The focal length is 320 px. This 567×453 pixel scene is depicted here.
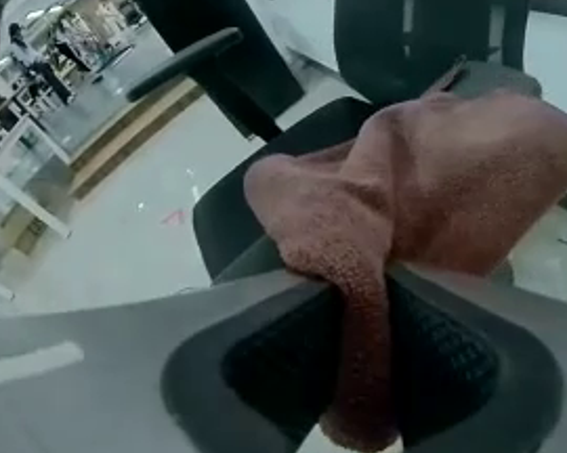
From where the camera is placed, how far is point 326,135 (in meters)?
0.64

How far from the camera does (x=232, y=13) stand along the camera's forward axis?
123.3cm

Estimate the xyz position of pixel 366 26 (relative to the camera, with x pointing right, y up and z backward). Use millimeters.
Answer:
(150, 389, -524)

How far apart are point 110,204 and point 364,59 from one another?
2.23m

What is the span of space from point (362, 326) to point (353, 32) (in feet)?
2.08

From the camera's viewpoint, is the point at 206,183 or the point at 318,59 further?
the point at 206,183

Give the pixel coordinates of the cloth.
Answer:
[429,170]

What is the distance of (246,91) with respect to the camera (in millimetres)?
1504

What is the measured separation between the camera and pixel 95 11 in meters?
4.88

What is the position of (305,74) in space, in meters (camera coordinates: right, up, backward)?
(0.099, 0.880, -1.738)

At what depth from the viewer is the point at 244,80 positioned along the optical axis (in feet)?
4.81

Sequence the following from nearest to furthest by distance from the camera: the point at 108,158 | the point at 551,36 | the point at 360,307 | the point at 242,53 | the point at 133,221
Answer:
1. the point at 360,307
2. the point at 551,36
3. the point at 242,53
4. the point at 133,221
5. the point at 108,158

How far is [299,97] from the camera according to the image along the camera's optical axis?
5.338ft

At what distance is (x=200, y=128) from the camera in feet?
7.02

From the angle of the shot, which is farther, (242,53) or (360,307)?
(242,53)

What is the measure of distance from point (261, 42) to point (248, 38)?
0.222 feet

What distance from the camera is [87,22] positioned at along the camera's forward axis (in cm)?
492.2

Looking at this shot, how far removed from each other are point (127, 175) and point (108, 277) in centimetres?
87.1
